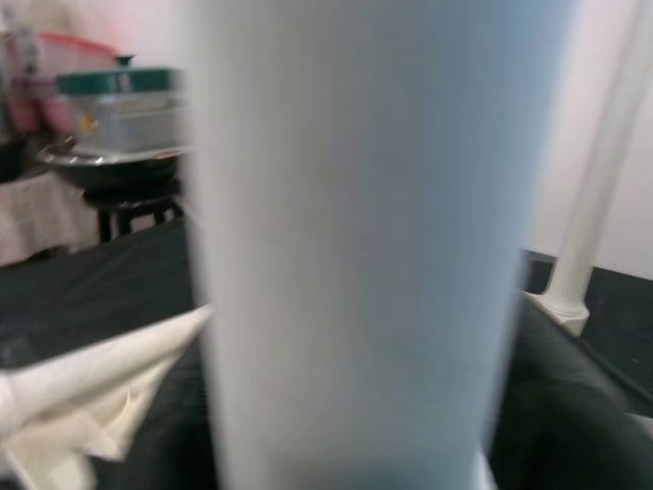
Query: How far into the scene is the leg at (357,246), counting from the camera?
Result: That's 2.3 inches.
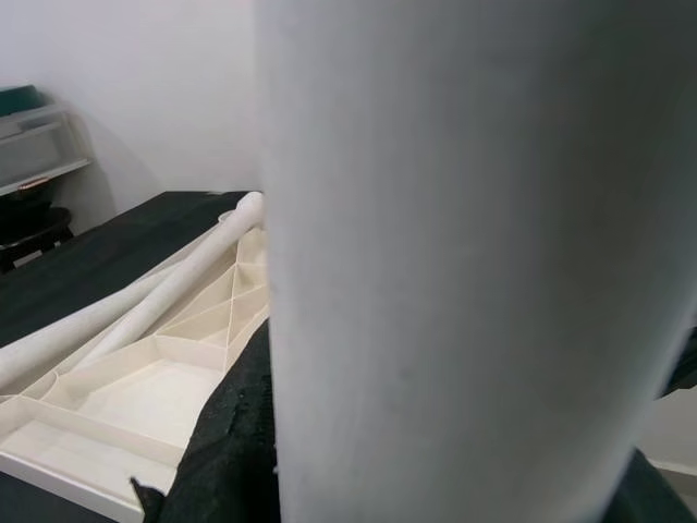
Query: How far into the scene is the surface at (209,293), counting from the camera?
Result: That's 22.7 inches.
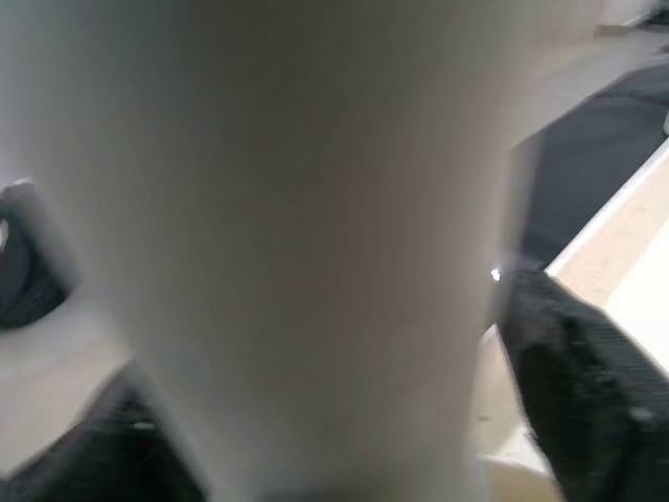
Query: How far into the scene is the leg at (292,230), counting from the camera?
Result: That's 1.7 inches.
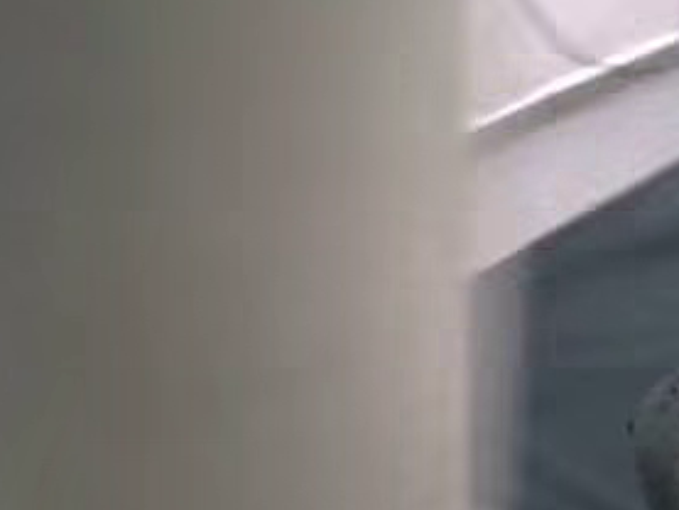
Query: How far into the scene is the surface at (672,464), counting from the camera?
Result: That's 3.2 inches.
